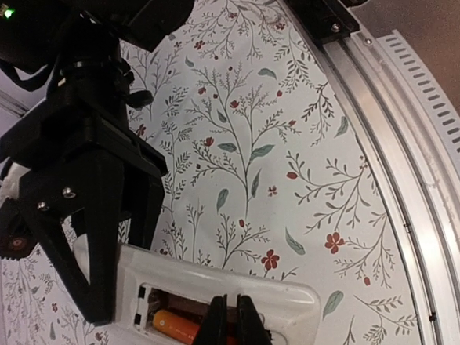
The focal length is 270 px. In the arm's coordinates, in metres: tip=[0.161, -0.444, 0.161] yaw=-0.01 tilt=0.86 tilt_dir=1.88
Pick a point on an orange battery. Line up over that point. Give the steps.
Orange battery: pixel (168, 323)
Going straight down, the gripper lands at: (233, 308)
Error right in the image ≈ -0.029 m
Error up in the image ≈ -0.009 m
Image right, in the arm's axes = (cos(yaw), sin(yaw)) = (cos(-0.01), sin(-0.01)) = (1.000, -0.010)
Image up, in the arm's axes = (-sin(yaw), cos(yaw)) = (0.010, 1.000)
Move = error right × image right + error up × image up = -0.029 × (1.000, -0.010) + (-0.009) × (0.010, 1.000) = (-0.029, -0.009) m
New position = tip + move = (0.161, -0.444) + (-0.029, -0.009) = (0.132, -0.453) m
Length of the move = √((-0.029)² + (-0.009)²) = 0.030 m
Already lined up (within 0.02 m)? 0.030 ≥ 0.02, so no
